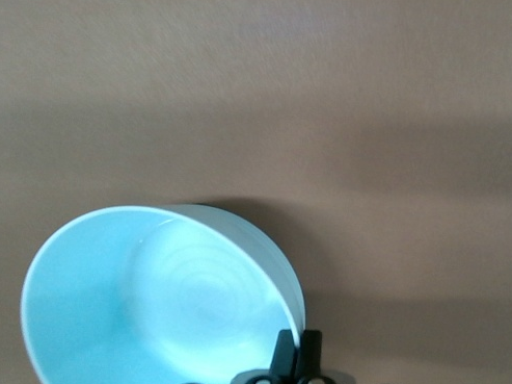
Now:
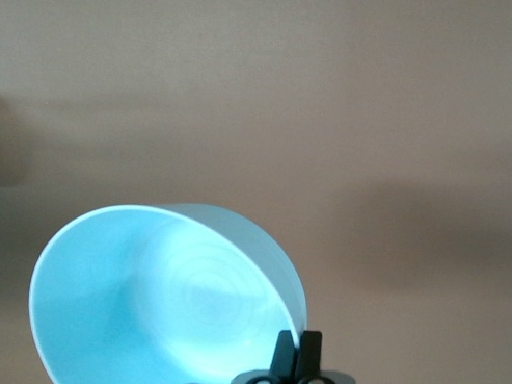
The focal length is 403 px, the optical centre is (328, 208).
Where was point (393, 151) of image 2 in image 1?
[502, 263]
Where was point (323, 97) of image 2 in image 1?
[342, 130]
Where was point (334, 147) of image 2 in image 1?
[364, 247]
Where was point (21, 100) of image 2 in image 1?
out of view
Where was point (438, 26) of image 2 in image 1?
out of view
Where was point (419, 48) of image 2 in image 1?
out of view
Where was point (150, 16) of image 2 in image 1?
out of view
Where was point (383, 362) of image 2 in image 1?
out of view
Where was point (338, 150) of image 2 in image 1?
[371, 255]
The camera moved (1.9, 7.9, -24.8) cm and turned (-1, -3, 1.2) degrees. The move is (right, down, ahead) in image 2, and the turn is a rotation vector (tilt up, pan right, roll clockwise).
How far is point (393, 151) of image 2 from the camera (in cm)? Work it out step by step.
In image 1: (502, 263)
Lens distortion: small
With the camera's turn undone = (502, 263) rotated by (1, 3, -1.2) degrees = (528, 253)
Shift in x = 528 - 393 = 135 px
Pixels from centre = 528 - 328 = 200 px
Depth = (focal length · move right - pixels from centre · move ahead) / shift = (403 · 1.9 - 200 · (-24.8)) / 135 = (765.7 - (-4960)) / 135 = 5725.7 / 135 = 42.4 cm
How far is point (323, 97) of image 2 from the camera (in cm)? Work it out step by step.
In image 1: (342, 130)
Lens distortion: small
With the camera's turn undone = (342, 130) rotated by (1, 3, -1.2) degrees = (362, 122)
Shift in x = 362 - 323 = 39 px
Pixels from centre = 362 - 328 = 34 px
Depth = (focal length · move right - pixels from centre · move ahead) / shift = (403 · 1.9 - 34 · (-24.8)) / 39 = (765.7 - (-843.2)) / 39 = 1608.9 / 39 = 41.3 cm
